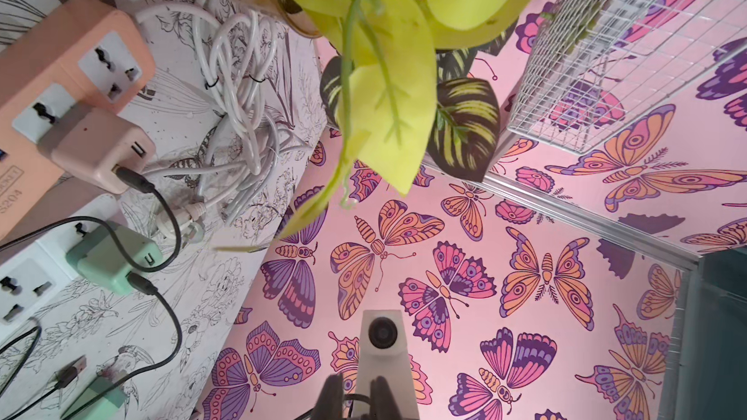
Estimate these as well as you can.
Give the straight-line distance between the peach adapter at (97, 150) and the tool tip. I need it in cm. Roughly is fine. About 20 cm
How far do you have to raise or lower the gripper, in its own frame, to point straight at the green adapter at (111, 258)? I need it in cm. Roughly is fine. Down 4 cm
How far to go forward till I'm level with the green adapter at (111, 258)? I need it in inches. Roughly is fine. About 5 in
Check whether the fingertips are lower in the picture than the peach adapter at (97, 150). Yes
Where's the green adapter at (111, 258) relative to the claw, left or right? Left
